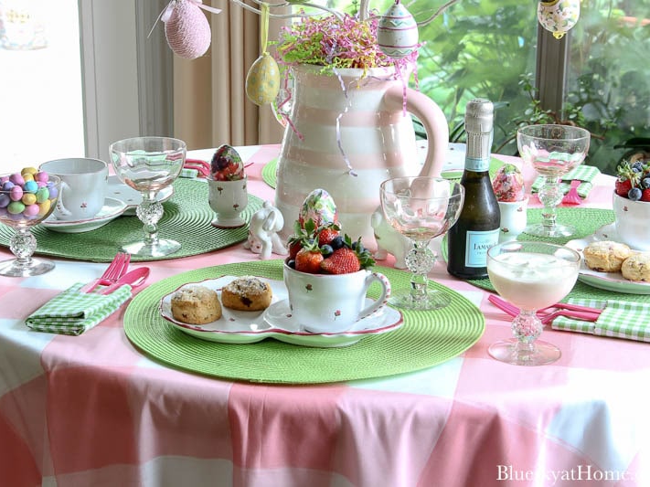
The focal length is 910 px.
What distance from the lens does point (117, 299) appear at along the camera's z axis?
4.49 ft

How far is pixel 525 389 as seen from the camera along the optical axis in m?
1.12

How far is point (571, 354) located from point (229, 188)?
0.78 meters

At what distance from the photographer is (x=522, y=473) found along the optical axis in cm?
111

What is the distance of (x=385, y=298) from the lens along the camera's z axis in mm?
1267

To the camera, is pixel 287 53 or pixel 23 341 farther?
pixel 287 53

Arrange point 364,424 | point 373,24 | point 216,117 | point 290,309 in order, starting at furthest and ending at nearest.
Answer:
point 216,117 → point 373,24 → point 290,309 → point 364,424

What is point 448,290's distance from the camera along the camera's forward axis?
1.45m

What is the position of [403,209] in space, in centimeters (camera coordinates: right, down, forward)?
(12, -5, 135)

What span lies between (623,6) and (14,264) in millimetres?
2705

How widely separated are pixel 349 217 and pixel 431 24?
8.04ft

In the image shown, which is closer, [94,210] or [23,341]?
[23,341]

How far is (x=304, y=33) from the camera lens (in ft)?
5.20

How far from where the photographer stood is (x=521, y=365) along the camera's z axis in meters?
1.19

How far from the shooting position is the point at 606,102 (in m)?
3.64

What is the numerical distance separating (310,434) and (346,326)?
20 centimetres

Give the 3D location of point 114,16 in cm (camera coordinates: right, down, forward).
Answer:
(-89, -96, 385)

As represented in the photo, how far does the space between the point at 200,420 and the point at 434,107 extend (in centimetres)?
70

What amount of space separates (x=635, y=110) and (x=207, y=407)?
2923mm

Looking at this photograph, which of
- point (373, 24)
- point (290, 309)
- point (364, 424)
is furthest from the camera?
point (373, 24)

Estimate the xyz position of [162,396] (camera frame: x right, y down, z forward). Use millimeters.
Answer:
(-201, 188, 1122)

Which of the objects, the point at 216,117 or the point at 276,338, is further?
the point at 216,117

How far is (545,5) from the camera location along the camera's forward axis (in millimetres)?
1671
